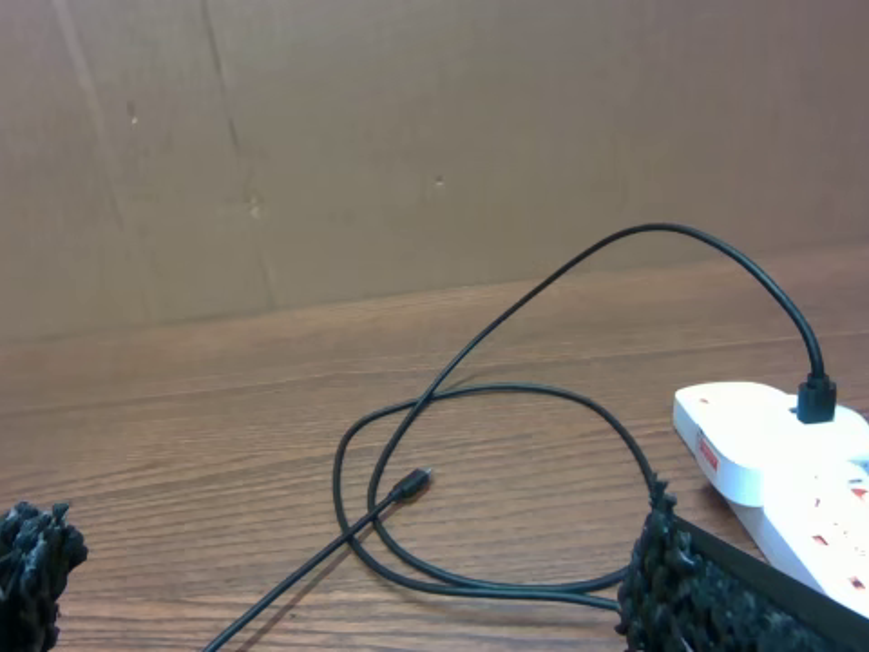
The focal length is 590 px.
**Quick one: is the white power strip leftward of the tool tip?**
no

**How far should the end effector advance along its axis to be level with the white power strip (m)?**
0.123 meters

